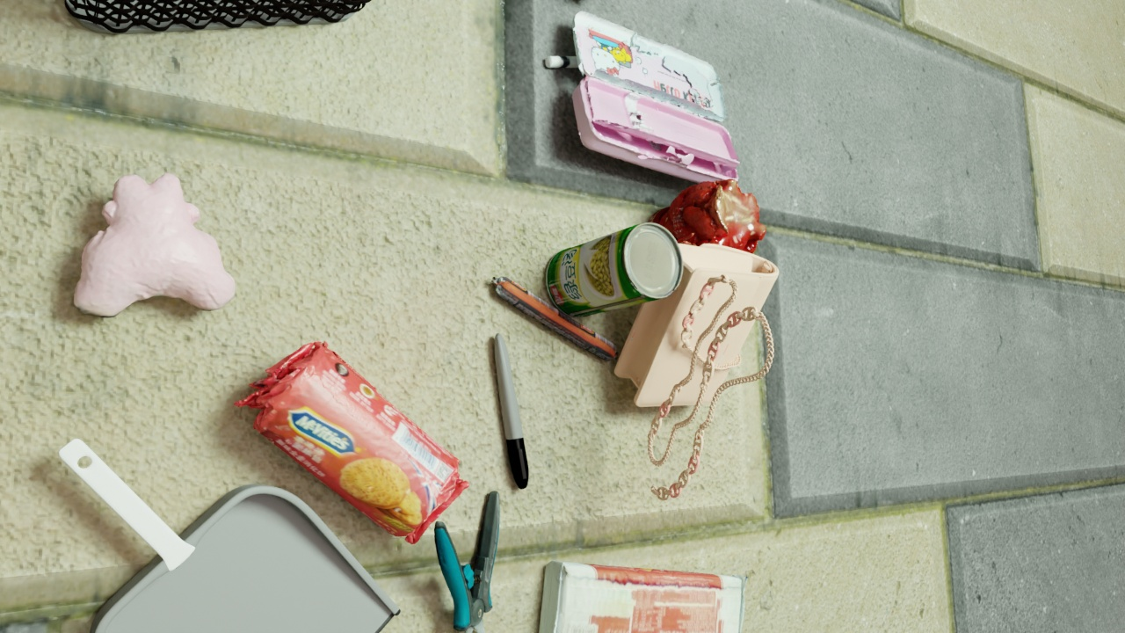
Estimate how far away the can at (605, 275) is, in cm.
72.2
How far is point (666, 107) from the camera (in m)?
0.797
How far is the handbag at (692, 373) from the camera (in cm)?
72.4
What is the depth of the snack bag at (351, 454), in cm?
60.2
